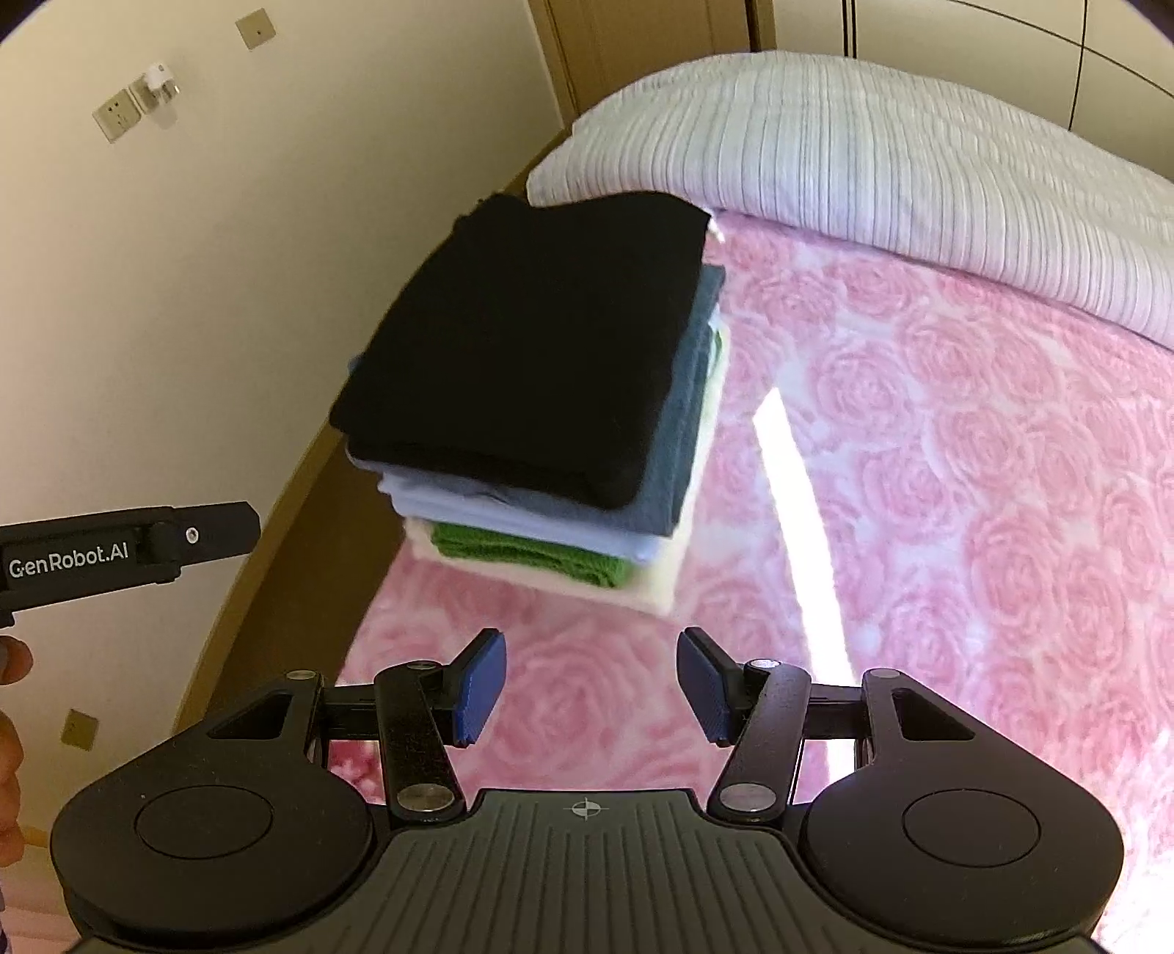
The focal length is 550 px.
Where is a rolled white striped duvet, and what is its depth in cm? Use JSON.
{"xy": [880, 161], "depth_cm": 51.9}
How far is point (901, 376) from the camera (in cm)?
49.9
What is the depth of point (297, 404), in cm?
118.2
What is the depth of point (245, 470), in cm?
107.2
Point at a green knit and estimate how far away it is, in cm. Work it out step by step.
Position in the image: (529, 557)
Endpoints: (431, 536), (632, 576)
Apparent span = √((632 - 431)² + (576 - 536)²) = 205 px
Physical span ≈ 15.3 cm
Depth = focal length · physical span / apparent span = 550 · 15.3 / 205 = 41.0 cm
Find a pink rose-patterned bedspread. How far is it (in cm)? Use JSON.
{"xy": [954, 529], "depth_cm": 41.1}
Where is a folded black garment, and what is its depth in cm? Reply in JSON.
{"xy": [529, 344], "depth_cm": 31.7}
